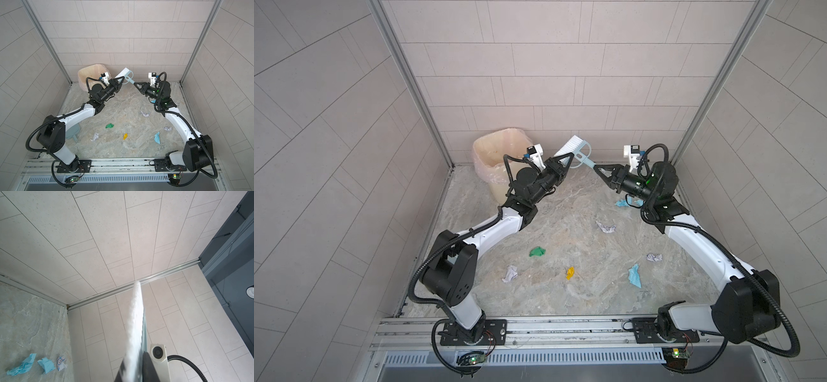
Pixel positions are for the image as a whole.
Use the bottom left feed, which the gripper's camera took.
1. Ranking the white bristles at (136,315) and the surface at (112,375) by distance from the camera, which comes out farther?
the surface at (112,375)
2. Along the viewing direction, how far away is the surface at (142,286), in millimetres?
795 millimetres
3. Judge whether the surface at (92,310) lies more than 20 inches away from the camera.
yes
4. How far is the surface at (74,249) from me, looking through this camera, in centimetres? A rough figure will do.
44 centimetres
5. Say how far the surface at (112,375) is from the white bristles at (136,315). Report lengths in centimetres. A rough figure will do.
71 centimetres
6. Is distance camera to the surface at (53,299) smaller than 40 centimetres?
no
